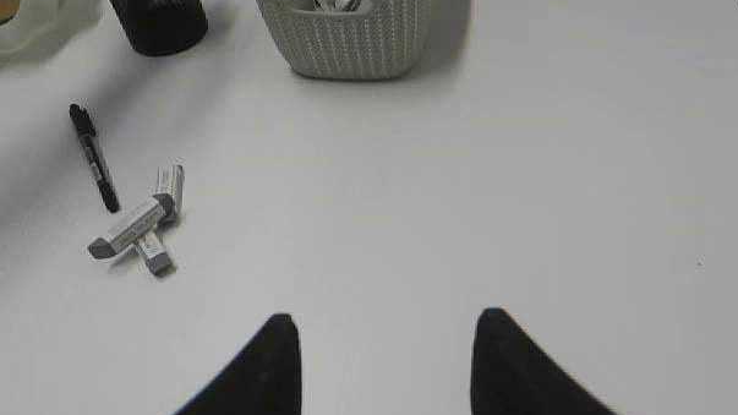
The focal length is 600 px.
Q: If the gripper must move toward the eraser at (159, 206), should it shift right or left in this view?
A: left
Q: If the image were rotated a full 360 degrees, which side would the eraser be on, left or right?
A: left
